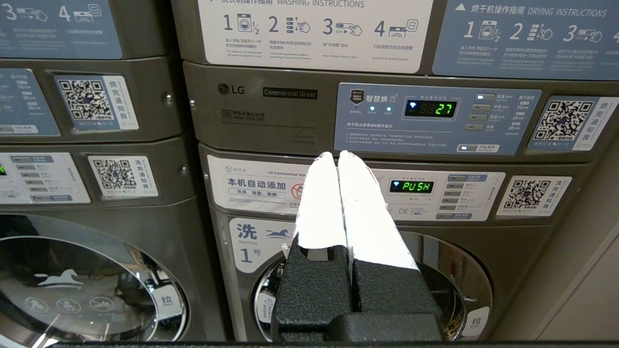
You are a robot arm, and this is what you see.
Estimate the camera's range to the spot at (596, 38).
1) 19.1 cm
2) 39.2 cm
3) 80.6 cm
2)

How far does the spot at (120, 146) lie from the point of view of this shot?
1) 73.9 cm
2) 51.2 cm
2)

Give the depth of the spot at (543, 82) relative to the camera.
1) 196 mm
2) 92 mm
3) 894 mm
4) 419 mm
4)

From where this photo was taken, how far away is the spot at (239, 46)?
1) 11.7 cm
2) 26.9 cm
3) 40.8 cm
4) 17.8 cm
3)

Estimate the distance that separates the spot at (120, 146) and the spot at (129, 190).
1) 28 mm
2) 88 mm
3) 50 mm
2)

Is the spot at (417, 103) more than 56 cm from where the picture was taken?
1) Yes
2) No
2)

